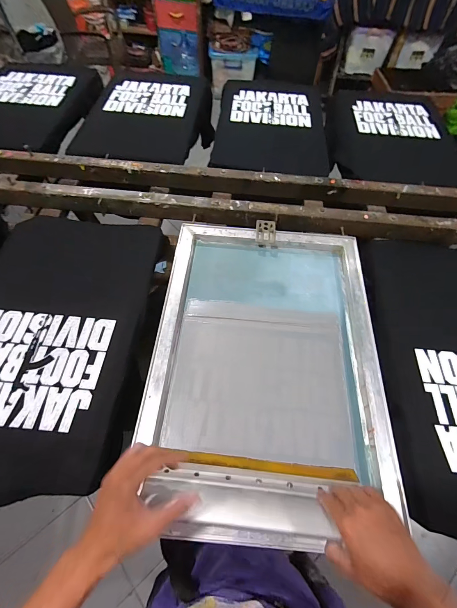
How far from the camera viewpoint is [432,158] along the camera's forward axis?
100.9cm

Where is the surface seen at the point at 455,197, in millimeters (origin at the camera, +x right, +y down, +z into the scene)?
(657, -309, 827)

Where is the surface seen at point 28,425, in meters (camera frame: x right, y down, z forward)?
(-0.376, 0.228, 0.544)

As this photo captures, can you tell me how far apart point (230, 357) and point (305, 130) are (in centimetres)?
92.6

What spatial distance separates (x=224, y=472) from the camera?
1.553 ft

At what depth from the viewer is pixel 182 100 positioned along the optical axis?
3.802ft

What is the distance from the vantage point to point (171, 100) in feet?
3.781

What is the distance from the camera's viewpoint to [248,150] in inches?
40.18

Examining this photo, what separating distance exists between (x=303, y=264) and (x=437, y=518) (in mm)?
562

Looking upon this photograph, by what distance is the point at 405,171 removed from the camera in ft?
3.478

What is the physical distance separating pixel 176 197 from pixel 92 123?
0.563m

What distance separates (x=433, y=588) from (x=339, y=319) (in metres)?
0.451

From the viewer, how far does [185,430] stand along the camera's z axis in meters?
0.546

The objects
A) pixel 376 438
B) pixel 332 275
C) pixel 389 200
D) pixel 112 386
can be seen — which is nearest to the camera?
pixel 376 438

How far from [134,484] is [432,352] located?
645 mm

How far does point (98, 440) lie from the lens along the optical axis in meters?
0.538

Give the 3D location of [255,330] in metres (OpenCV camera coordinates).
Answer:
(0.061, 0.060, 0.642)

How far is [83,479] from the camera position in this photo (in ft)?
1.659

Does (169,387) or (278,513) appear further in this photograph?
(169,387)

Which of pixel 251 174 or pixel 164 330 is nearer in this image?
pixel 164 330

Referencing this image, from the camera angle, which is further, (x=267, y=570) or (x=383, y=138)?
(x=383, y=138)

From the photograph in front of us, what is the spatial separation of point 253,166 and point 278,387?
755 mm

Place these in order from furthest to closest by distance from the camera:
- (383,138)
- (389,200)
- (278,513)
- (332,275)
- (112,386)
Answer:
1. (383,138)
2. (389,200)
3. (332,275)
4. (112,386)
5. (278,513)
